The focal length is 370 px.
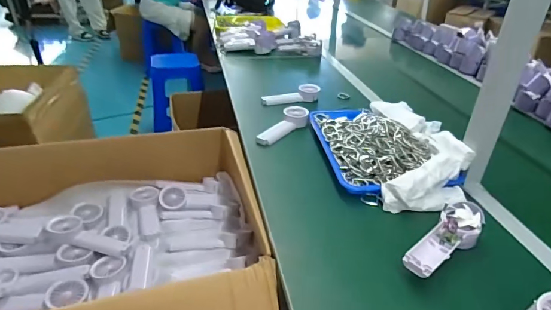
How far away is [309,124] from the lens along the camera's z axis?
35.71 inches

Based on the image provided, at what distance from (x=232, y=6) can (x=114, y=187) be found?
5.417 ft

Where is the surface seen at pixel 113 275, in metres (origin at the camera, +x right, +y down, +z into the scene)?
(-0.307, 0.229, 0.718)

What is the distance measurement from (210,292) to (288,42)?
1.25 meters

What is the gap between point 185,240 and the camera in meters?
0.81

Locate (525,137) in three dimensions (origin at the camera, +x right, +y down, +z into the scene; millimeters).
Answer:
(778, -56, 1086)

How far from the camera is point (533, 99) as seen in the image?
1.05 metres

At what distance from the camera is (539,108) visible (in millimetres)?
1032

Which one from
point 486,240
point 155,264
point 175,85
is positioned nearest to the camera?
point 486,240

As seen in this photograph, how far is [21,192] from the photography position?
1.10 metres

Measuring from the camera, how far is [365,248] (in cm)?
57.4

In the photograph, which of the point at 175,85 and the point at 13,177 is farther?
the point at 175,85

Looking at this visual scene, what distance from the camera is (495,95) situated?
2.021ft

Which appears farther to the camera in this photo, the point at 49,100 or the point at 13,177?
the point at 49,100

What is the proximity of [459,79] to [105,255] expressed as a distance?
4.317 feet

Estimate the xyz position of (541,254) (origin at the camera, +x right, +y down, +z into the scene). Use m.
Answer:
(0.423, 0.159, 0.550)

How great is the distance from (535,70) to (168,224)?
1.20m

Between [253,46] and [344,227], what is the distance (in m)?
1.02

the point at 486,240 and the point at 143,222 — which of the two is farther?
the point at 143,222

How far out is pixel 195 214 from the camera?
0.87 meters

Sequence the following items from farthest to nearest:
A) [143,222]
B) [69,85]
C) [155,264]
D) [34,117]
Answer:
1. [69,85]
2. [34,117]
3. [143,222]
4. [155,264]

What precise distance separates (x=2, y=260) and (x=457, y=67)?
1495 millimetres

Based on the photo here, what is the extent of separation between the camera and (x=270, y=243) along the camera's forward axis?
0.58 meters
